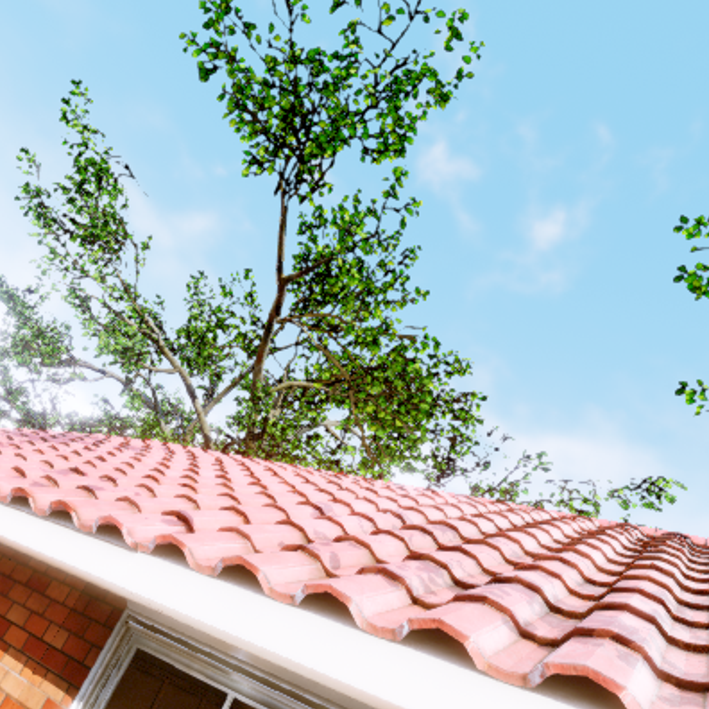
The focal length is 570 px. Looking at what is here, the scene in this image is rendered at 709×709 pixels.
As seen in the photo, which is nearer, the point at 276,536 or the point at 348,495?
the point at 276,536

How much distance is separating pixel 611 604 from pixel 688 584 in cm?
163

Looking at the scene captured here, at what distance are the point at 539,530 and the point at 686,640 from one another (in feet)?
8.48

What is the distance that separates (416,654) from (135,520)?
1864 mm

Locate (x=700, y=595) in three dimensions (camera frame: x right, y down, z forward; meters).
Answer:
(2.23, 1.59, 3.87)

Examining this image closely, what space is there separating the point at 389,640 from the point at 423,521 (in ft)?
10.2

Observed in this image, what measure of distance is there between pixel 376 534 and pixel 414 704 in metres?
1.94

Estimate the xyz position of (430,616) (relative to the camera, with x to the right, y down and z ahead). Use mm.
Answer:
(280, 1011, 2154)

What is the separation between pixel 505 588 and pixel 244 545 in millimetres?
1420

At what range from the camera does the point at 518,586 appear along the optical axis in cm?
295

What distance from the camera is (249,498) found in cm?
478

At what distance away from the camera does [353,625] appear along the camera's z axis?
7.69ft

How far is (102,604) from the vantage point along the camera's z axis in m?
3.64

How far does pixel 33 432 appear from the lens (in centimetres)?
889

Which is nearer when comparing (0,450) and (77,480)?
(77,480)

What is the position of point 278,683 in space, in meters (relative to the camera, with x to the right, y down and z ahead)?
(-0.41, 1.74, 2.86)

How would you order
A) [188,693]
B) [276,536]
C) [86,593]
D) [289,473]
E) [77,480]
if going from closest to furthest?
[276,536]
[86,593]
[188,693]
[77,480]
[289,473]

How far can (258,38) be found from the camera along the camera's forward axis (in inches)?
373

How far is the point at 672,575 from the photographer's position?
13.0 ft

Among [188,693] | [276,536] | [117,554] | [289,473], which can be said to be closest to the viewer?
[117,554]

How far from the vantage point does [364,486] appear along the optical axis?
24.5 ft

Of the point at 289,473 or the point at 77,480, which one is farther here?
the point at 289,473

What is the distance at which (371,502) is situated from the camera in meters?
5.67
